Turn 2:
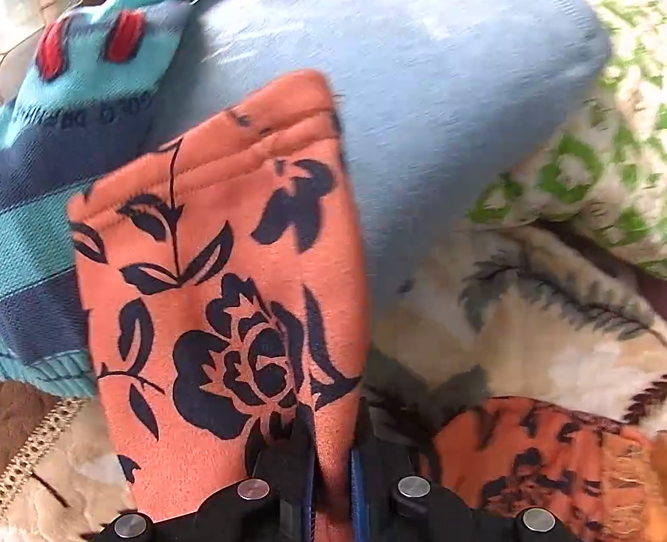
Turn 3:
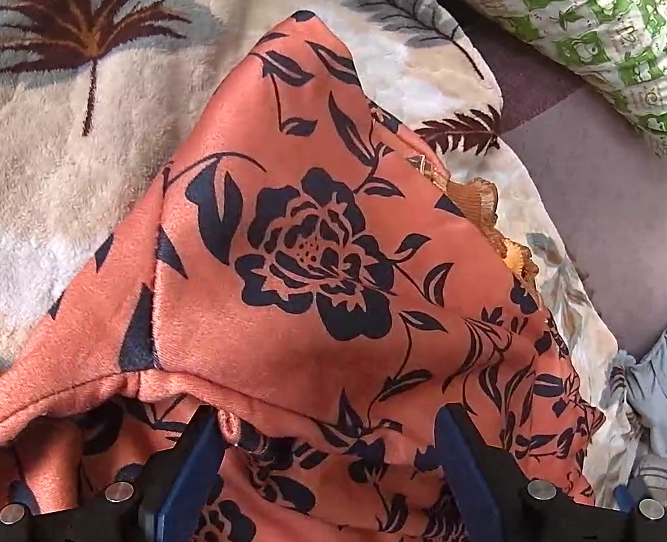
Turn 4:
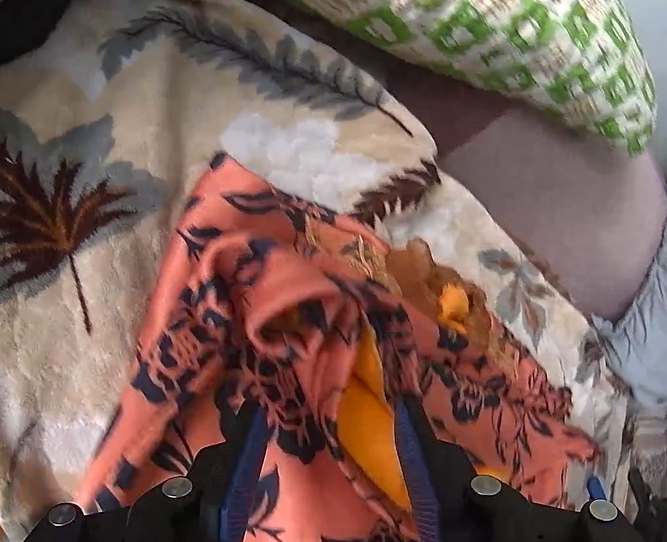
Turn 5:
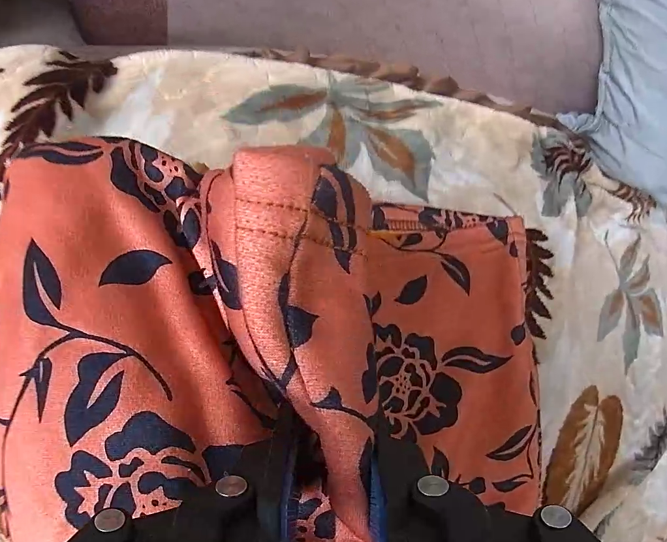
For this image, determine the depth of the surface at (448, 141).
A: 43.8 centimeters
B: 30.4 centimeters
B: 30.4 centimeters
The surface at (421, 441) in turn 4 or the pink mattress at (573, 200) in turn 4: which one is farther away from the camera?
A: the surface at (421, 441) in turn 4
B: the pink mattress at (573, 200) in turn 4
B: the pink mattress at (573, 200) in turn 4
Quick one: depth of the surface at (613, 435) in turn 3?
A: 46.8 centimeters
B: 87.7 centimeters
A: 46.8 centimeters
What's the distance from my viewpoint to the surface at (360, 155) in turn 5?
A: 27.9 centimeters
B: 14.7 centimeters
A: 27.9 centimeters
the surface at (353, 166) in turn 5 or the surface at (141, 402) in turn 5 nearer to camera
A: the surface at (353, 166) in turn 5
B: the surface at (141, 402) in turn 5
B: the surface at (141, 402) in turn 5
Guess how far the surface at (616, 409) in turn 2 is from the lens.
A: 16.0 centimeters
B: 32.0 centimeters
B: 32.0 centimeters
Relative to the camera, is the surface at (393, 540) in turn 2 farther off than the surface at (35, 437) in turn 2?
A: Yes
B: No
B: No
